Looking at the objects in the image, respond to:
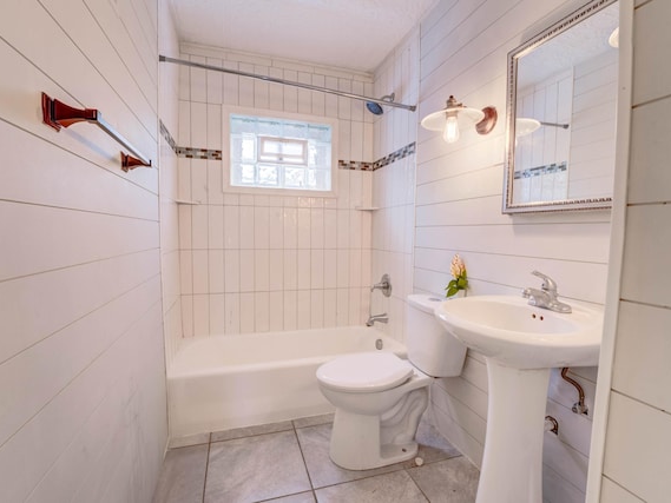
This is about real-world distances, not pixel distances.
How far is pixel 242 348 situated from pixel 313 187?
4.67 ft

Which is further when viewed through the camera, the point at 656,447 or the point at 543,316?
the point at 543,316

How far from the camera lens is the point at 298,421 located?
78.2 inches

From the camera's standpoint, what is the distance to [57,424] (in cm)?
69

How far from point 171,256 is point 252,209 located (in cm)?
72

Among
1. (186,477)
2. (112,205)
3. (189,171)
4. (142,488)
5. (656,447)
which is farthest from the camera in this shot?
(189,171)

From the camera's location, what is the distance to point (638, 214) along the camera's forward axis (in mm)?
462

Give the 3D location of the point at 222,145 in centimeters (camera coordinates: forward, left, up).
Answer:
(240, 86, 80)

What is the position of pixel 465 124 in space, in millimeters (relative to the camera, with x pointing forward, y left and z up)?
(1601, -658, 645)

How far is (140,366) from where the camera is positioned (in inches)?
50.6

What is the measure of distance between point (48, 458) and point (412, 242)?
1.92 meters

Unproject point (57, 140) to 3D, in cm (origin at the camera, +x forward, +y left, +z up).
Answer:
(70, 62, 25)

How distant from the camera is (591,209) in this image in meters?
1.05

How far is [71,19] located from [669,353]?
133 centimetres

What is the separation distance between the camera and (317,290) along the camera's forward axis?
2.70 meters

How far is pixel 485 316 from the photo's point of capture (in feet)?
4.18

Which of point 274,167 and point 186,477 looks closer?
point 186,477

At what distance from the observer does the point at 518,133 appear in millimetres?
1355

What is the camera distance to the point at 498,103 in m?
1.46

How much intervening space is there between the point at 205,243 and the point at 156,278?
87cm

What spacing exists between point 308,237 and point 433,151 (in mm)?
1204

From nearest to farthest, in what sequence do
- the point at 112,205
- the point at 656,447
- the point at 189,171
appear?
the point at 656,447 < the point at 112,205 < the point at 189,171

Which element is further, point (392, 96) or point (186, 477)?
point (392, 96)
